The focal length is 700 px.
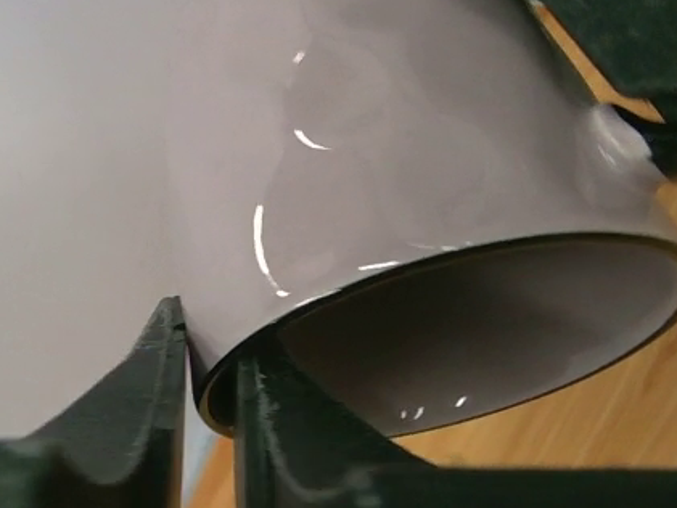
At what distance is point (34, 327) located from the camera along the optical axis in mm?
461

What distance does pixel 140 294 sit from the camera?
49.3cm

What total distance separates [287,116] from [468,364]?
0.269 feet

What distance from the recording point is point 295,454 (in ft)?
0.240

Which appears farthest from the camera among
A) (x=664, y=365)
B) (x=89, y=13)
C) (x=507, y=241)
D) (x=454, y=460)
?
(x=89, y=13)

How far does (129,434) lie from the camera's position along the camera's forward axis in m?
0.076

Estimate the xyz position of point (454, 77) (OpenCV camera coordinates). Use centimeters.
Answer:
(1.8, -2.9, 11.7)

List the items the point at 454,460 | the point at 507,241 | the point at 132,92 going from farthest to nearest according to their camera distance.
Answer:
the point at 132,92 > the point at 454,460 > the point at 507,241

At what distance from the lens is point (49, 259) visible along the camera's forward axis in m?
0.450

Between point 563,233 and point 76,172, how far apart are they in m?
0.396

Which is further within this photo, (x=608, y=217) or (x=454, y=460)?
(x=454, y=460)

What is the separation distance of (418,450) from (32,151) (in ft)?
0.960

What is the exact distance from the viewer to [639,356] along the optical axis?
11.87 inches

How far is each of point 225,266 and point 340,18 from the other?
0.049 metres

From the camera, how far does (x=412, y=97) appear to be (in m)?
0.114

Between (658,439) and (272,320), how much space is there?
23.3cm

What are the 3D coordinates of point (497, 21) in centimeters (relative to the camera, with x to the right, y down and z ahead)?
(2.7, -4.1, 12.7)

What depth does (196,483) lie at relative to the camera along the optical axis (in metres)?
0.527

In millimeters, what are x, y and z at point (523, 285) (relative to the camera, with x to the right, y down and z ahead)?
(40, 7, 165)

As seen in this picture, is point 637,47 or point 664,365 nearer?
point 637,47

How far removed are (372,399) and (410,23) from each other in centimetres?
8.5

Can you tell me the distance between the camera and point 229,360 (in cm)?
11.0

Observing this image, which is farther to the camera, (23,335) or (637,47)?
(23,335)
